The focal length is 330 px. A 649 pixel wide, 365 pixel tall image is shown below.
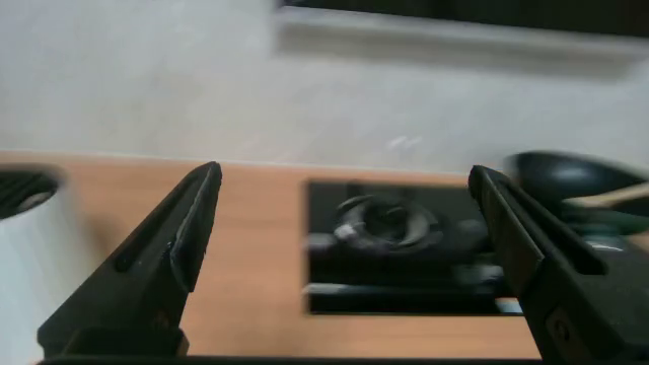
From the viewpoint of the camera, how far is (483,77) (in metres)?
0.86

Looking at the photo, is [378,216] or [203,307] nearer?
[203,307]

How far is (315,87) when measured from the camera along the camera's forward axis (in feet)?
2.72

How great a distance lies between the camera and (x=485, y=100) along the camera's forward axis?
0.89m

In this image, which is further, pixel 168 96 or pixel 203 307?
pixel 168 96

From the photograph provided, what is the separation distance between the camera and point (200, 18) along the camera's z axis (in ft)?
2.38

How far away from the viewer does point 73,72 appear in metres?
0.76

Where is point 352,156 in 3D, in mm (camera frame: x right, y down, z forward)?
(83, -71, 944)

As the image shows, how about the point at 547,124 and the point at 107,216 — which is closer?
the point at 107,216

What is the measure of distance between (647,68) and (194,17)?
1.15 meters

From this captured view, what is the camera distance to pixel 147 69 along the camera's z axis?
76.8cm

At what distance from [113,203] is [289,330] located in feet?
1.54

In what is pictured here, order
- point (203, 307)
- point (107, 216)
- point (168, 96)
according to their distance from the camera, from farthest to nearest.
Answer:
point (168, 96), point (107, 216), point (203, 307)

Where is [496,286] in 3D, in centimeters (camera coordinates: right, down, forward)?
(30.6, 18.5, 58.0)

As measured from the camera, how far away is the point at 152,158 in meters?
0.88

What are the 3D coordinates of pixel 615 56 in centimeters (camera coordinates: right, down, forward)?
(74.8, -32.1, 84.0)

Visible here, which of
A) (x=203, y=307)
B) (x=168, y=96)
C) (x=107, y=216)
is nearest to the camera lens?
(x=203, y=307)

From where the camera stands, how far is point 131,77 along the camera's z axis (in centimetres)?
77.4

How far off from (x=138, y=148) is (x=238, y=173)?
0.945 ft

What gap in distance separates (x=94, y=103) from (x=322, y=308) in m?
0.73

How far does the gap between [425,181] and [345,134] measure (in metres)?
0.25

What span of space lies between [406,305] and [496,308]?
0.15 m

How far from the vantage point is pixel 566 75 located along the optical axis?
0.86m
